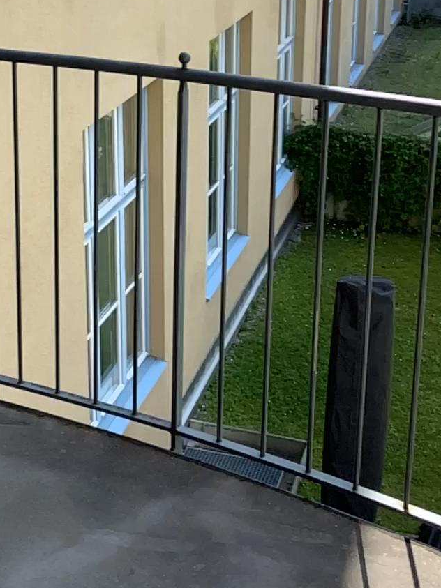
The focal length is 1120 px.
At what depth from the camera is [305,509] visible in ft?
9.04

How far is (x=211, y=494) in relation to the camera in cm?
280

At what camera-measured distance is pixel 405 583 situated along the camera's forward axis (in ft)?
8.26

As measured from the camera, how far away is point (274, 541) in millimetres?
2642

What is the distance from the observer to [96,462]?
292 centimetres
